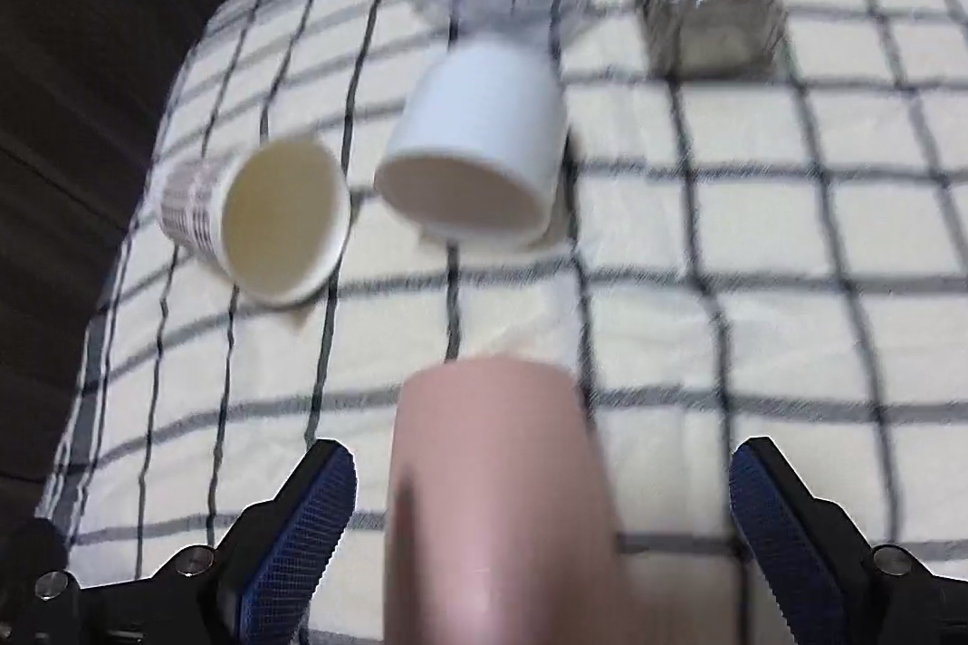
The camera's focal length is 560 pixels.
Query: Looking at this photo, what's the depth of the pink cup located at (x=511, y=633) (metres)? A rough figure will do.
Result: Around 0.11 m.
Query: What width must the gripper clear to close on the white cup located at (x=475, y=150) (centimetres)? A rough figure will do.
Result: Around 6 cm.
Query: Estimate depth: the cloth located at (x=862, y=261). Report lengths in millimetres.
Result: Around 192 mm.
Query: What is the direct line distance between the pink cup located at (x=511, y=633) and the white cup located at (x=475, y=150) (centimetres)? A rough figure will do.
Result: Around 14 cm.
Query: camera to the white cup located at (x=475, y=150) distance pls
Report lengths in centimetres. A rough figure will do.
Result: Around 17 cm.
